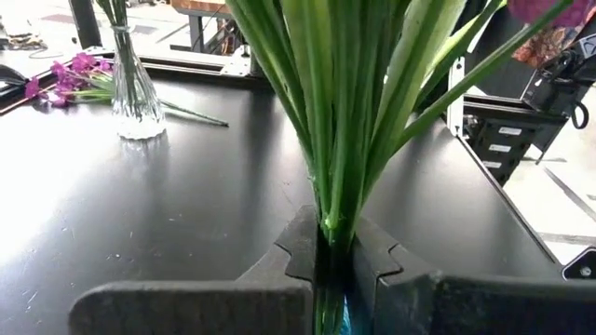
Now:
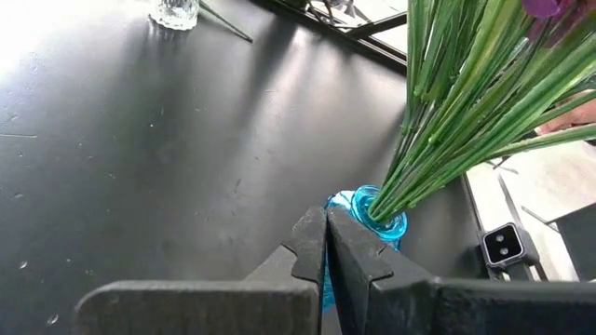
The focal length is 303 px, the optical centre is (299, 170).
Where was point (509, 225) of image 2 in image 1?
[591, 251]
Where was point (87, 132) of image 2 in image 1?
[42, 288]
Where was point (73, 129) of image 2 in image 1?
[26, 290]
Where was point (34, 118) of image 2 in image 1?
out of view
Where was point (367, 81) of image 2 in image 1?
hidden
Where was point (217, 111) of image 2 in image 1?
[196, 213]
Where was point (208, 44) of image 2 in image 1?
[181, 142]
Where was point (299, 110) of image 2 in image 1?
[289, 181]
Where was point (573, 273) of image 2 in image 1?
out of view
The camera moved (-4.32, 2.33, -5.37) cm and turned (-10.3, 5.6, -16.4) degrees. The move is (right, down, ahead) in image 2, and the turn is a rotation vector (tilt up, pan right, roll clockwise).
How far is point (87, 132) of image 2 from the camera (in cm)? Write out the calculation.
In image 1: (42, 288)
Lens distortion: small
Corrected for the turn = (42, 288) rotated by (10.3, -5.6, 16.4) degrees = (-21, 153)
Parallax in x = -21 - 87 = -108 px
Pixels from centre = -21 - 299 = -320 px
Depth = (focal length × move right - pixels from centre × move ahead) / parallax = (303 × (-4.32) - (-320) × (-5.37)) / (-108) = (-1308.96 - 1718.4) / (-108) = -3027.36 / (-108) = 28.0 cm
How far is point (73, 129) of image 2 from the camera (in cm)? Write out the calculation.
In image 1: (26, 290)
Lens distortion: small
Corrected for the turn = (26, 290) rotated by (10.3, -5.6, 16.4) degrees = (-40, 150)
Parallax in x = -40 - 73 = -113 px
Pixels from centre = -40 - 299 = -339 px
Depth = (focal length × move right - pixels from centre × move ahead) / parallax = (303 × (-4.32) - (-339) × (-5.37)) / (-113) = (-1308.96 - 1820.43) / (-113) = -3129.39 / (-113) = 27.7 cm
